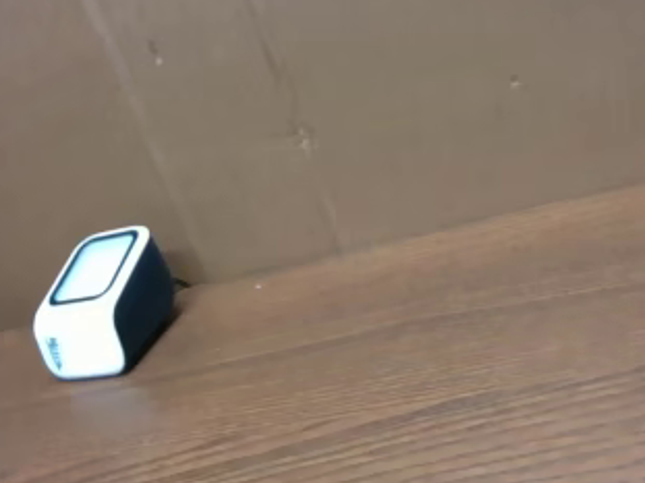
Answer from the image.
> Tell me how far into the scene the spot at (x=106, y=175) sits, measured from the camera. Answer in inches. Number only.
27.1
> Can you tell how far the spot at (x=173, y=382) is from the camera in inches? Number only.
21.3
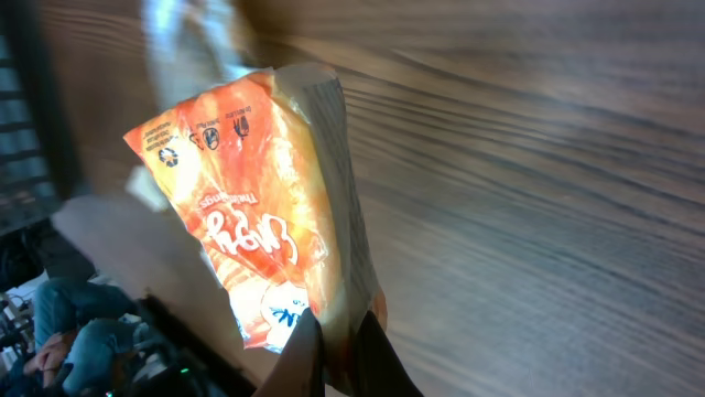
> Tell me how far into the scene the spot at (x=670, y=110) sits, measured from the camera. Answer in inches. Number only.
4.8
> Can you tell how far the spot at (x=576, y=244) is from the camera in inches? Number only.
6.1
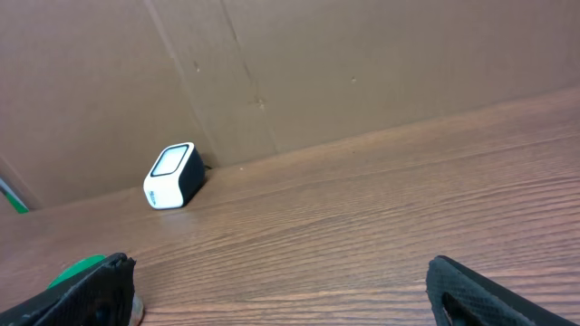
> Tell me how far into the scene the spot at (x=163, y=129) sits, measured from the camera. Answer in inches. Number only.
27.0
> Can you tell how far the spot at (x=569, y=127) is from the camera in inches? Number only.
16.7
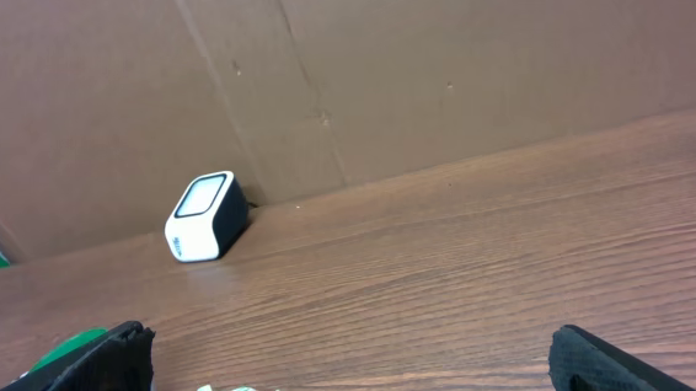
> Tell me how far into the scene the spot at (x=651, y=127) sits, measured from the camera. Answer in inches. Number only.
19.9
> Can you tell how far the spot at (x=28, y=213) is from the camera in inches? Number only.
32.7
